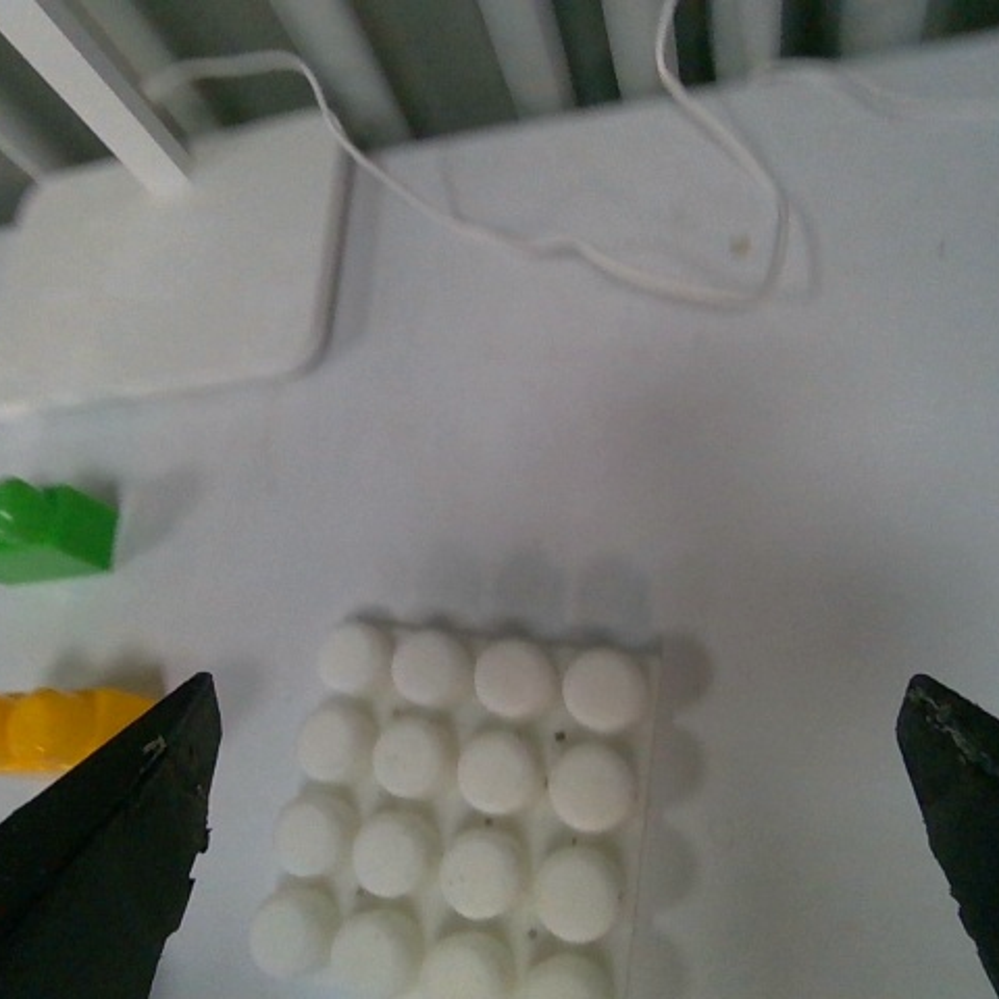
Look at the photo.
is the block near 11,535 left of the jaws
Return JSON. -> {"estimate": true}
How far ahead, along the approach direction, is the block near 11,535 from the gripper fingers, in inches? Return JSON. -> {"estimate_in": 9}
